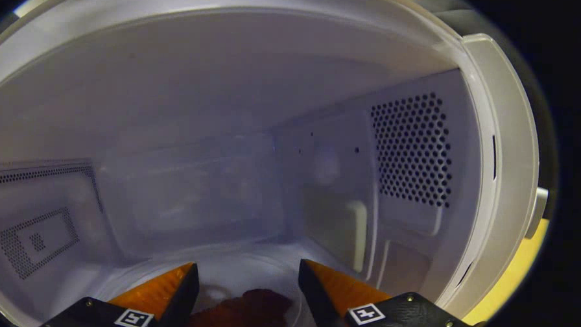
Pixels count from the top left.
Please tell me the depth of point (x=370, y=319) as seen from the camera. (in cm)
6 centimetres.
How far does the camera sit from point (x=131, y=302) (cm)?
6 centimetres.
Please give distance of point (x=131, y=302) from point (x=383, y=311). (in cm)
12 centimetres.
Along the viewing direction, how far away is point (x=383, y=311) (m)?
0.07 metres.
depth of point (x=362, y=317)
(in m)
0.06 metres.
